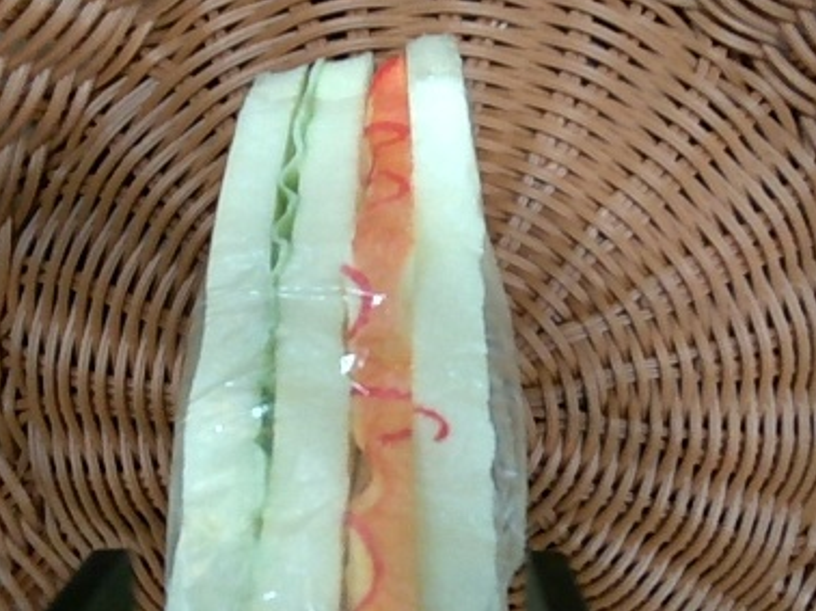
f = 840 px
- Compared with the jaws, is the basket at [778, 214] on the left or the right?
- right
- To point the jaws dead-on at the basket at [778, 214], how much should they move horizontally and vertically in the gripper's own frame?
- right 10.3 cm; up 6.9 cm
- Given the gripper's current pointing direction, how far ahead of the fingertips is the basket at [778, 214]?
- 4.5 cm
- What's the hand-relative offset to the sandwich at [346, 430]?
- right 0.4 cm; up 3.9 cm; back 2.8 cm
